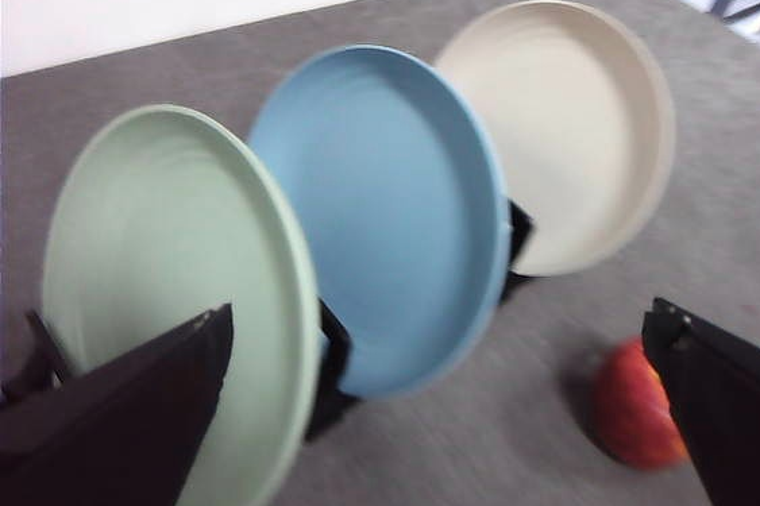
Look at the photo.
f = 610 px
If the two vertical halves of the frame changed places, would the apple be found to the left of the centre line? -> yes
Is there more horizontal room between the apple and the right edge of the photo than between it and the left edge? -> no
